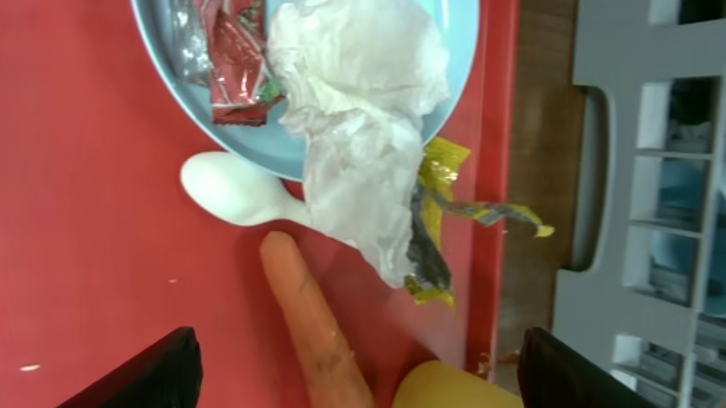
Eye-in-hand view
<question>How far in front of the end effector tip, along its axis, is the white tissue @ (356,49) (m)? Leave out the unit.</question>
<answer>0.136</answer>
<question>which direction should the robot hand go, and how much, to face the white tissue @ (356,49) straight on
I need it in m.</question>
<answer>0.003 to the left and 0.040 up</answer>
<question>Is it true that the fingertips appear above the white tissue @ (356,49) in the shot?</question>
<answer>no</answer>
